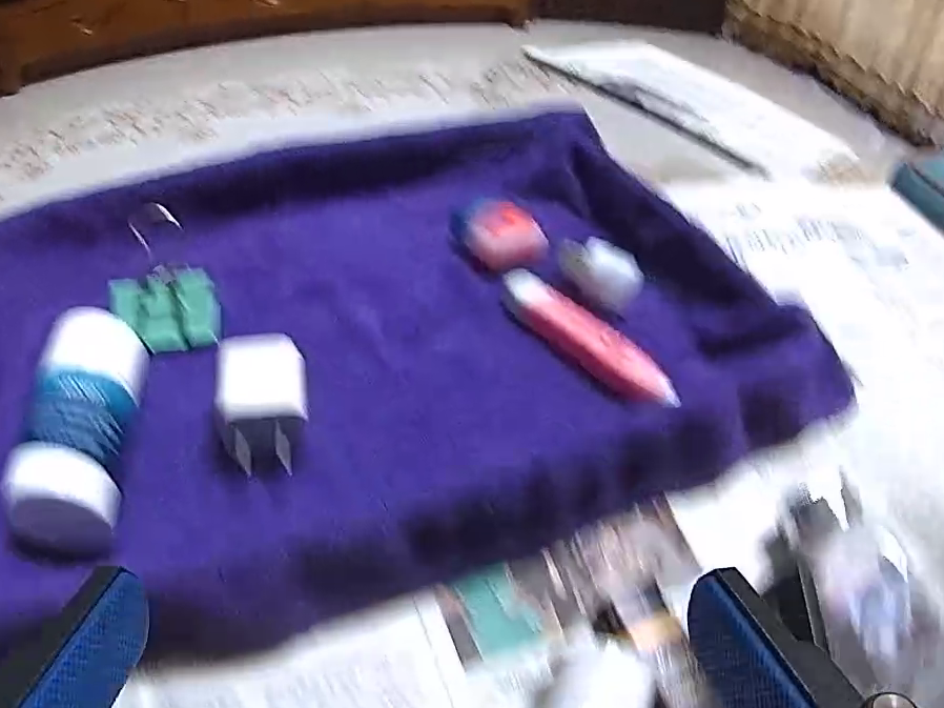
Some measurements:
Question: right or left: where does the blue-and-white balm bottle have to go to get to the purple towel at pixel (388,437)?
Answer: right

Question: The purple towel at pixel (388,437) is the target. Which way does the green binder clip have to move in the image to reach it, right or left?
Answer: right

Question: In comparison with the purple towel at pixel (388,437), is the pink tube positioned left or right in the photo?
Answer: right

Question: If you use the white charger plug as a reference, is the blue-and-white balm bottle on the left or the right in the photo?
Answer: left

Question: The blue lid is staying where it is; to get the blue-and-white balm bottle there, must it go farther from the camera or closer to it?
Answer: farther

